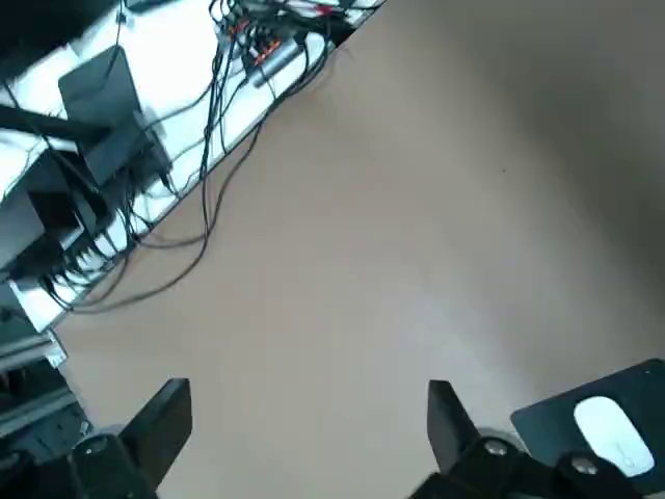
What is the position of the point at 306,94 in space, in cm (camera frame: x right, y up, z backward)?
(-4.4, 25.1, -62.6)

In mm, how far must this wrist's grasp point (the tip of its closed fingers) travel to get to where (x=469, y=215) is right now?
471

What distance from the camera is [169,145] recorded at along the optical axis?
71.1cm

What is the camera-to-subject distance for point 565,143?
1.711 ft

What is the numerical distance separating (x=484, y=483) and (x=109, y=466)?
80 millimetres

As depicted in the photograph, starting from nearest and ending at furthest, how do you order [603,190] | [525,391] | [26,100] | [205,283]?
[603,190] < [525,391] < [205,283] < [26,100]

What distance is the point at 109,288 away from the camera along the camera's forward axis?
79.9 centimetres

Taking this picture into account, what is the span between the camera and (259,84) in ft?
2.071

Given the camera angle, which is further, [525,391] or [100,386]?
[100,386]

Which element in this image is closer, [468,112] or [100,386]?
[468,112]

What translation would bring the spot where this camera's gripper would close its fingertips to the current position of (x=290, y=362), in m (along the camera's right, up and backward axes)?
(-0.066, -0.132, -0.531)

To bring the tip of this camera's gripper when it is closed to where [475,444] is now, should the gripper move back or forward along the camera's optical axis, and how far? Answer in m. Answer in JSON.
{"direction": "back", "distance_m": 0.058}

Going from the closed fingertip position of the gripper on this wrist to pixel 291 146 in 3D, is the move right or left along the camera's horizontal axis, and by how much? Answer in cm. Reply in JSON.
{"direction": "left", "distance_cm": 6.0}

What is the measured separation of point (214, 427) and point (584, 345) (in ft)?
2.085

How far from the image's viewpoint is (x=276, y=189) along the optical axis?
66.0 centimetres

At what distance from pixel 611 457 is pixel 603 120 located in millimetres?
451

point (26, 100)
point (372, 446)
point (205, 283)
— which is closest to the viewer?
point (372, 446)

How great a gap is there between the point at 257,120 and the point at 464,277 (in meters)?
0.409

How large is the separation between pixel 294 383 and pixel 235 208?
31.5 centimetres

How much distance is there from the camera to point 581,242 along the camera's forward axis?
0.528 m

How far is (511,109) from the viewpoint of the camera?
537 mm

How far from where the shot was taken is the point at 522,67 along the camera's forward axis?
527 mm

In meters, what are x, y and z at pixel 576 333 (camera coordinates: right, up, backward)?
(0.328, -0.106, -0.542)

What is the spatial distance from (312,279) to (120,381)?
48.5 centimetres

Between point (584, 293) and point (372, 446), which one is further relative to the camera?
point (372, 446)

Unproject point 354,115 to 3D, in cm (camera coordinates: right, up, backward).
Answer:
(3.1, 21.0, -60.6)

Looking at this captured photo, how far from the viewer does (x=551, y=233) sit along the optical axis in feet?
1.767
